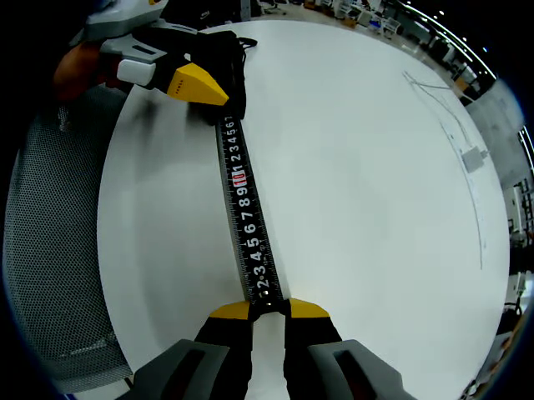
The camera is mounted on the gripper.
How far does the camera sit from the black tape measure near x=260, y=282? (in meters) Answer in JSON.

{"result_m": 0.111}

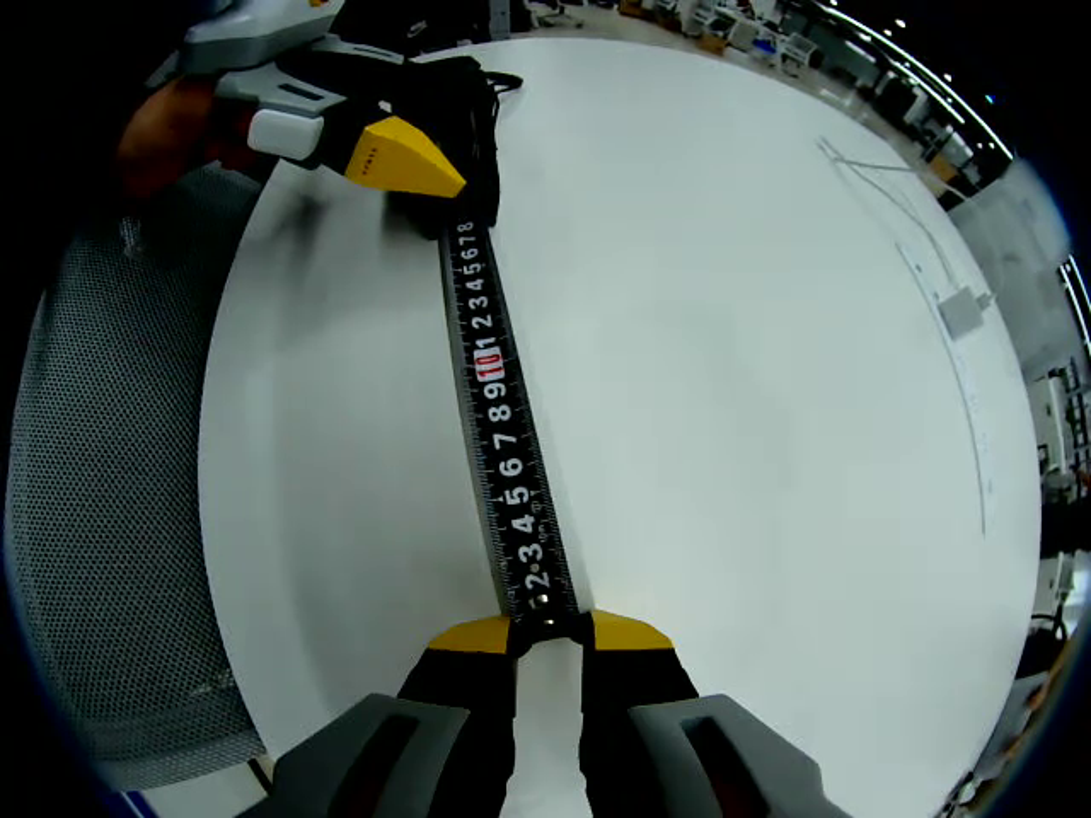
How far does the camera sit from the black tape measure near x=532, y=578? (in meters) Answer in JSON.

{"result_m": 0.111}

